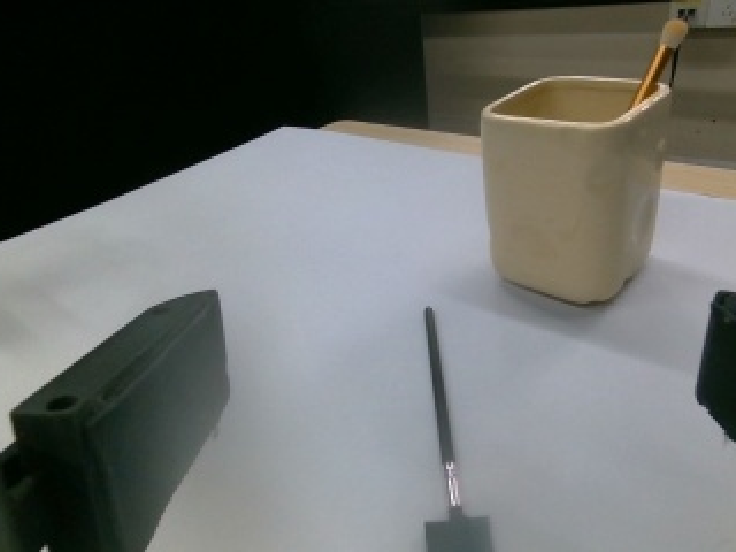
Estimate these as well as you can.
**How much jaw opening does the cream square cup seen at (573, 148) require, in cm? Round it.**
10 centimeters

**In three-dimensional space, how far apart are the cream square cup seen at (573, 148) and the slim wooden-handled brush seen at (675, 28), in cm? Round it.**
9 centimeters

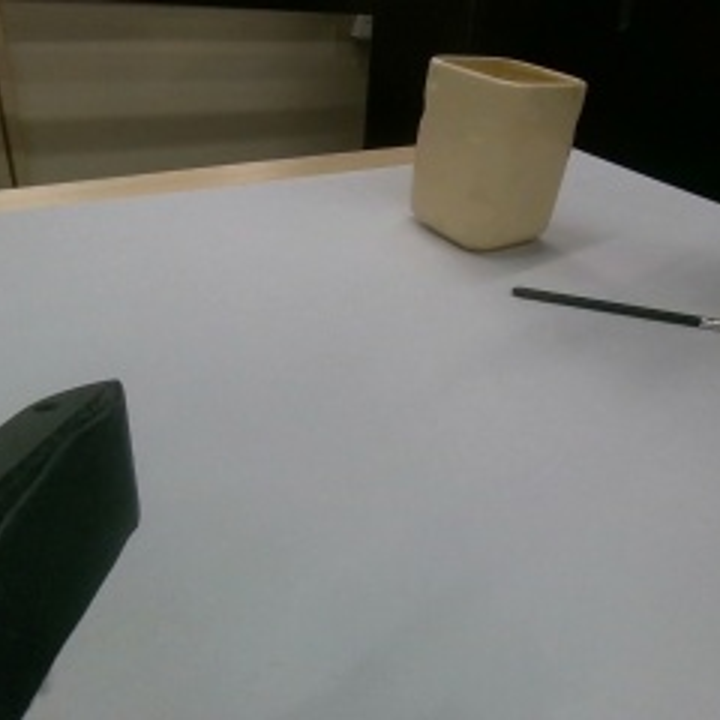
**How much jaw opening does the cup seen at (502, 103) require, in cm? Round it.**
10 centimeters

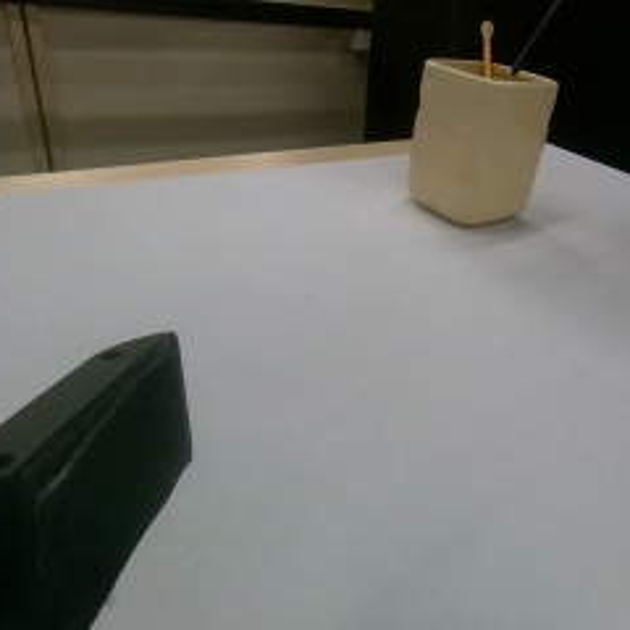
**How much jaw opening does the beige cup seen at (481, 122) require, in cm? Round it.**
10 centimeters

